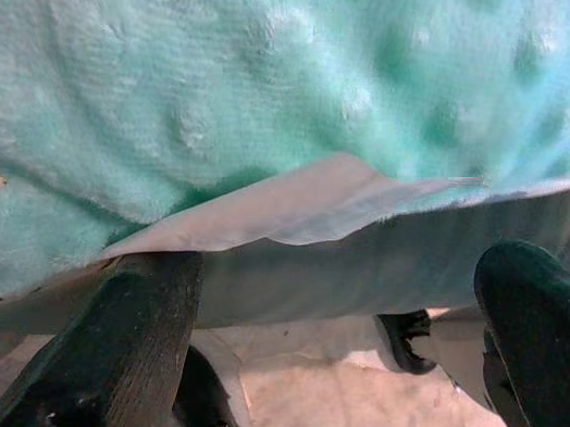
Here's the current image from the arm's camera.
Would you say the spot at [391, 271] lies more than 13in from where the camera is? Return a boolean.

False

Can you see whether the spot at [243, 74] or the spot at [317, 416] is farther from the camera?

spot at [317, 416]

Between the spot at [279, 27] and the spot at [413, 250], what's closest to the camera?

spot at [279, 27]

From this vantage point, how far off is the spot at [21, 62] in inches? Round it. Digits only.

3

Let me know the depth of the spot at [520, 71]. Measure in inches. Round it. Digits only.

3

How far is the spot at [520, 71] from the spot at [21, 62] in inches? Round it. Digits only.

3

